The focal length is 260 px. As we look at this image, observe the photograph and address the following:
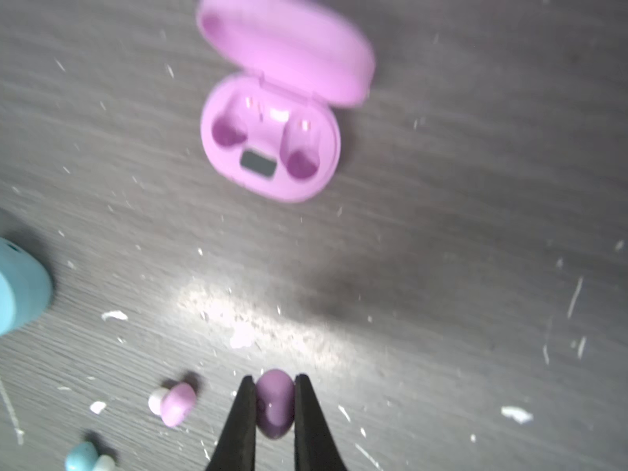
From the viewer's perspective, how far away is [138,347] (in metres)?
0.138

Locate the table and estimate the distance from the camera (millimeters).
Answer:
[487, 205], 126 millimeters

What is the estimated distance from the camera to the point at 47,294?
0.430 feet

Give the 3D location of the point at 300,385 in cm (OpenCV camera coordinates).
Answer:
(-0.5, 4.7, 8.8)

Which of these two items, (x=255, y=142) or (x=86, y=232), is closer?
(x=255, y=142)

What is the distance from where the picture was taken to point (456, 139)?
0.122m

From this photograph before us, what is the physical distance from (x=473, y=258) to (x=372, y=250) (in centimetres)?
4.4

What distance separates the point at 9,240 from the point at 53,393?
9.2 centimetres

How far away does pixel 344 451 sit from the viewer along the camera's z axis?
0.477 ft

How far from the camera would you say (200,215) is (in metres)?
0.127

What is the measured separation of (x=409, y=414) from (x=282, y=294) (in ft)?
0.283

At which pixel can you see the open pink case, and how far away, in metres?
[269, 150], 0.100 metres

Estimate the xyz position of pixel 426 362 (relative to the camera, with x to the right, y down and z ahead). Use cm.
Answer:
(5.3, 5.8, 13.7)

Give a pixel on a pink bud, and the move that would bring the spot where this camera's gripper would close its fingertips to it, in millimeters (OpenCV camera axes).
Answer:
(273, 401), offset (-1, -1, -10)

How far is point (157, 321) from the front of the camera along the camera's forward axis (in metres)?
0.136

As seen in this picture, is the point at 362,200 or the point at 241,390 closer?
the point at 241,390

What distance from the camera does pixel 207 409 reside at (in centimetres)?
14.3

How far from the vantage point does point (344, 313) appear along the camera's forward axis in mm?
134

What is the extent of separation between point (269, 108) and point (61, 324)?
167mm

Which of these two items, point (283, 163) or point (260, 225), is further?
point (260, 225)
